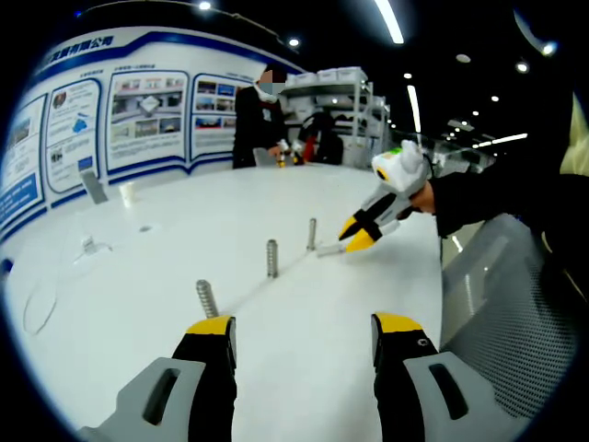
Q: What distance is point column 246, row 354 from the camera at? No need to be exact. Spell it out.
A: one hundred fifty-eight millimetres
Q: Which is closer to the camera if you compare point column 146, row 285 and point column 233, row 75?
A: point column 146, row 285
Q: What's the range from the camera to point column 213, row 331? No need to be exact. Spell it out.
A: eighty-one millimetres
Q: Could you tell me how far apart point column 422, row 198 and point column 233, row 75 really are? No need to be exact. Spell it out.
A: two thousand seven hundred eleven millimetres
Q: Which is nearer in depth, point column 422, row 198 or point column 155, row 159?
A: point column 422, row 198
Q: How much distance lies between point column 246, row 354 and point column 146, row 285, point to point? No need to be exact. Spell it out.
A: one hundred eighty-nine millimetres
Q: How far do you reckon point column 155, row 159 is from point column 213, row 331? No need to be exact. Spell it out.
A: two thousand two hundred twenty-one millimetres
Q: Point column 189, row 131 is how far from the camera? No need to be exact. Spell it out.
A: one thousand seven hundred sixty-four millimetres
